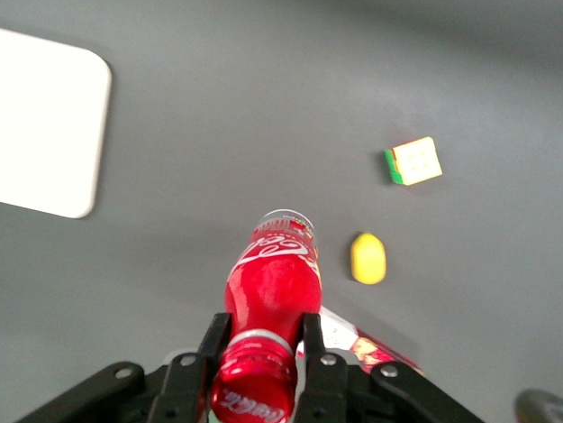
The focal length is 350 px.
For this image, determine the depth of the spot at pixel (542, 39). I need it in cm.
It's roughly 53.0 cm from the lens.

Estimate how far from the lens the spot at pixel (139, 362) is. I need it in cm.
60.7 cm from the camera.

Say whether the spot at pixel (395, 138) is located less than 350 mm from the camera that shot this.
No.

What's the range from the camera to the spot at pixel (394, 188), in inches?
It's roughly 22.2 in from the lens.

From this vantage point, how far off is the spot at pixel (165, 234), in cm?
Somewhere near 57.5 cm.

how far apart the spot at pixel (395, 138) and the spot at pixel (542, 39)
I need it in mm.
It's about 268 mm.

